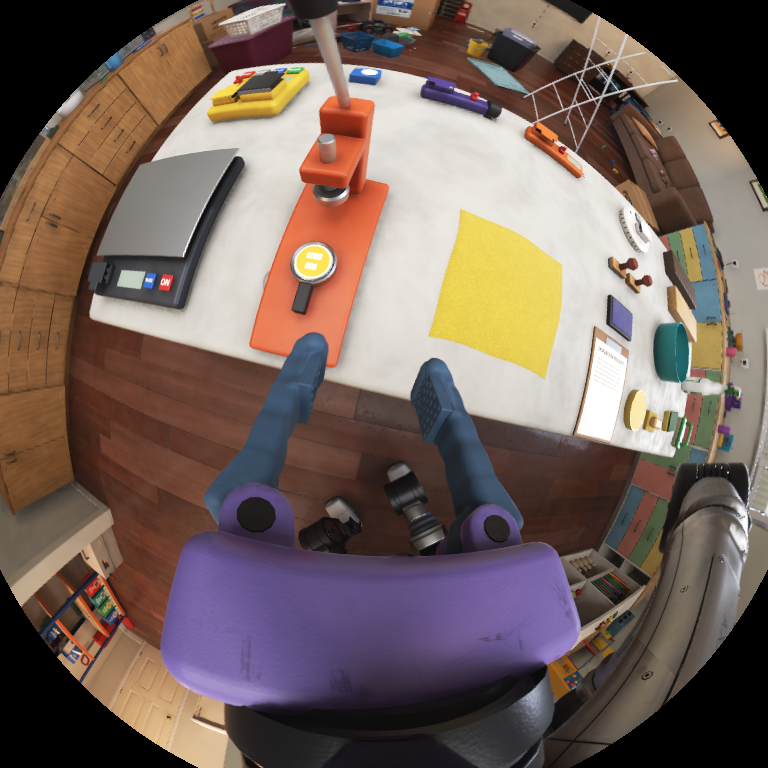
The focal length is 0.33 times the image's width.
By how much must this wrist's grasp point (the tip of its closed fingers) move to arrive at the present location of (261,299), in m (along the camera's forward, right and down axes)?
(0.154, -0.150, -0.100)

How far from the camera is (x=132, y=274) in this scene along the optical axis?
0.795 feet

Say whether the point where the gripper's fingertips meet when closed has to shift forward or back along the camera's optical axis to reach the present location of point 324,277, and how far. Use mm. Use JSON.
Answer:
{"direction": "forward", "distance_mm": 144}

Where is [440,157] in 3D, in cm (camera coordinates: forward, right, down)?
(31.3, 9.7, -39.0)

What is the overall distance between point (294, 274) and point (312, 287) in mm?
28

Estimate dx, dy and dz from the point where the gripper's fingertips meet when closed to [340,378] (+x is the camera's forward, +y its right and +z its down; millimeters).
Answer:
(198, -51, 0)

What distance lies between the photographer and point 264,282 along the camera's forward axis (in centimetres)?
30.5

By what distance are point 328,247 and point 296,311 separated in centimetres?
8.8

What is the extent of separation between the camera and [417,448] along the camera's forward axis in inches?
44.67

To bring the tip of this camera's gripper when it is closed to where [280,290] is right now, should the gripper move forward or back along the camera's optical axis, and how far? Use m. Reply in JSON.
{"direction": "forward", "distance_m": 0.155}

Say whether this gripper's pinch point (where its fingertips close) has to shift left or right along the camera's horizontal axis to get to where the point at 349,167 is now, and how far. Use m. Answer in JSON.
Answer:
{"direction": "left", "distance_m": 0.026}

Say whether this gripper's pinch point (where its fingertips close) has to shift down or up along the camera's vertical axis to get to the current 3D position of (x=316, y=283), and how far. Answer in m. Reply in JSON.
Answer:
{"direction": "up", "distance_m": 0.112}

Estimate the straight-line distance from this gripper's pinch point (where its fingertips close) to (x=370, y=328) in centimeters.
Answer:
20.5

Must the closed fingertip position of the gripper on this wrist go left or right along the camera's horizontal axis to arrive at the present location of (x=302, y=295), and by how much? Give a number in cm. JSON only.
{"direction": "left", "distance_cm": 8.8}

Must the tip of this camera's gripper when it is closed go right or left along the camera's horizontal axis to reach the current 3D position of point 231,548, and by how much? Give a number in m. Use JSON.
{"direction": "left", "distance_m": 0.020}

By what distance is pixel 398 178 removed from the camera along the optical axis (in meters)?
0.31

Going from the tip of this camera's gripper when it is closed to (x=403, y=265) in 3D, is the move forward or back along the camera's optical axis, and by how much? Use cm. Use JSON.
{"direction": "forward", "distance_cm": 19.1}

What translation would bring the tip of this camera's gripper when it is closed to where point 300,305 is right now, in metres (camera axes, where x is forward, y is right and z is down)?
(0.142, -0.090, -0.084)

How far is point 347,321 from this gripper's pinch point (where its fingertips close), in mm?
192

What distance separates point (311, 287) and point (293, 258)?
4.6 cm
